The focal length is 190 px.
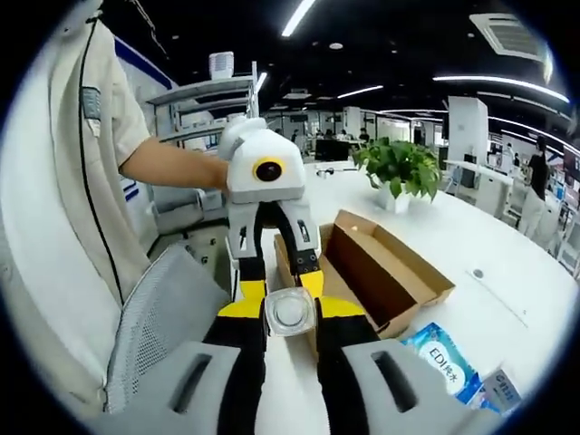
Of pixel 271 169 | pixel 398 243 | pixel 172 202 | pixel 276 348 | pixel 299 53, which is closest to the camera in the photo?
pixel 271 169

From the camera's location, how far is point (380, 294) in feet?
0.973

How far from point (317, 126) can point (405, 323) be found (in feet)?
21.290

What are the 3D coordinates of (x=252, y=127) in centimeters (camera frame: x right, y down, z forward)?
(-3.9, -8.8, 17.6)

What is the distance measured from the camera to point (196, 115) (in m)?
4.029

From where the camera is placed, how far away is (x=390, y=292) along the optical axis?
0.273m

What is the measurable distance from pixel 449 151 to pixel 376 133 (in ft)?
8.347

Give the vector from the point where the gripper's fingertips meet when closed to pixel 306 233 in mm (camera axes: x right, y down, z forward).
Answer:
(4, -37, 53)

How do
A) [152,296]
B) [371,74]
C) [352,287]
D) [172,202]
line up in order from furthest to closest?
[371,74], [172,202], [352,287], [152,296]

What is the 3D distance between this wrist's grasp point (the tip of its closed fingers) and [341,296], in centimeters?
26.9

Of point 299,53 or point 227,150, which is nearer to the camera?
point 227,150

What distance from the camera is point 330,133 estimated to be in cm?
562.3

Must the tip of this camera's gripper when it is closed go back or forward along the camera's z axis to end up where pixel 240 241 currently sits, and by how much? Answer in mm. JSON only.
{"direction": "forward", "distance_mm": 42}

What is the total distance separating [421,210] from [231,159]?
817 millimetres

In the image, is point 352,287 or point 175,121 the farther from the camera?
point 175,121

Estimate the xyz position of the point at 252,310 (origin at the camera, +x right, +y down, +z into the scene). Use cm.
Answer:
(-2.0, 5.0, 8.9)

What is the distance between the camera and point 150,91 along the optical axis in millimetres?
1725

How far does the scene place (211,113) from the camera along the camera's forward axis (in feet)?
14.972

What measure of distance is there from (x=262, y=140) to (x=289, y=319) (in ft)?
0.457

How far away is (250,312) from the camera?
87 mm

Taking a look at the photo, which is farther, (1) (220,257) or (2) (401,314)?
(1) (220,257)

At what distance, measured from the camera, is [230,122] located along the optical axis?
0.558 ft

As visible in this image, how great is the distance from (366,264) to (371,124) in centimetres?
653.5

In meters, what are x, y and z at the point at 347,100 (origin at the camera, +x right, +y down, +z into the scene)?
(1.888, -3.805, 5.363)

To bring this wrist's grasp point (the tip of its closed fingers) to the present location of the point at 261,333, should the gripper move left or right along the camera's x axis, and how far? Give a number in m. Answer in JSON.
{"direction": "left", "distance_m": 0.024}

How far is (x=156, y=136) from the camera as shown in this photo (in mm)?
2119

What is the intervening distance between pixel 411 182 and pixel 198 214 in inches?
65.08
